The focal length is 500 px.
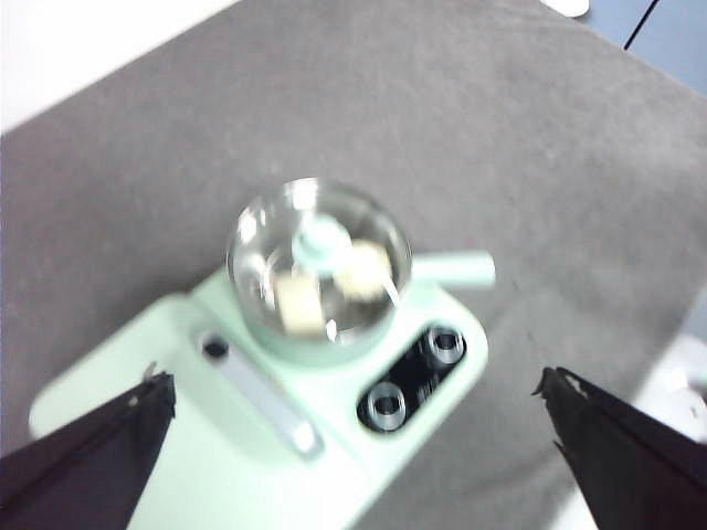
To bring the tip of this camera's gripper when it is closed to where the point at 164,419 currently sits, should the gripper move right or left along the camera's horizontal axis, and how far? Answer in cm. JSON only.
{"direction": "left", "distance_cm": 4.7}

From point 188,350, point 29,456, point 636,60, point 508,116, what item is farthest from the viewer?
point 636,60

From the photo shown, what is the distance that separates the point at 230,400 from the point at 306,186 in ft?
0.65

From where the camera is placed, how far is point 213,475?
1.294ft

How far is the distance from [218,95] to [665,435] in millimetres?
712

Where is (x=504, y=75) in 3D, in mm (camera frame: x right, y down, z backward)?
(217, -289, -767)

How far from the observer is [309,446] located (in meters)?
0.38

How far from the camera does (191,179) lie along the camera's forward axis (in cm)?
62.9

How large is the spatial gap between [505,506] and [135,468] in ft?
1.51

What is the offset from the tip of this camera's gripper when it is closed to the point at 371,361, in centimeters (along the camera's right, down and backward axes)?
(0.9, 6.3, -35.7)

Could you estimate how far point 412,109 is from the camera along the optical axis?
0.72 meters

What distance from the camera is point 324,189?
462mm

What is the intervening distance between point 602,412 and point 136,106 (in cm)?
71.9

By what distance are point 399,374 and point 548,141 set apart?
0.43m

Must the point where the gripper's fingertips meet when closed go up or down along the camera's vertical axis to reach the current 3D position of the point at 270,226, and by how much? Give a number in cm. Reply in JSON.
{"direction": "up", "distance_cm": 6.4}

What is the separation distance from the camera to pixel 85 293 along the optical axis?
0.55 meters

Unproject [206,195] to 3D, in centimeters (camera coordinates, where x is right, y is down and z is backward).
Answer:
(-19.2, -8.6, -62.0)

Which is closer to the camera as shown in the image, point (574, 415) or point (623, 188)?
point (574, 415)

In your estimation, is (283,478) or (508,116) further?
(508,116)

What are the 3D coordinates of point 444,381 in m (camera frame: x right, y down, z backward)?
(0.078, 0.110, -0.475)

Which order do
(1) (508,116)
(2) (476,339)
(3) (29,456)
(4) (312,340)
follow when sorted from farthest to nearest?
(1) (508,116)
(2) (476,339)
(4) (312,340)
(3) (29,456)

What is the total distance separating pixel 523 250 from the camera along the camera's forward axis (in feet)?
2.04

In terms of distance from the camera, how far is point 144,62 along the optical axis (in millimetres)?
717

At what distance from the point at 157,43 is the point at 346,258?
53.6cm

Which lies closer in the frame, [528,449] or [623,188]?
[528,449]

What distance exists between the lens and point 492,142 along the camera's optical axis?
0.70 metres

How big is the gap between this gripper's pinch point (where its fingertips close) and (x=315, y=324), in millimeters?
295
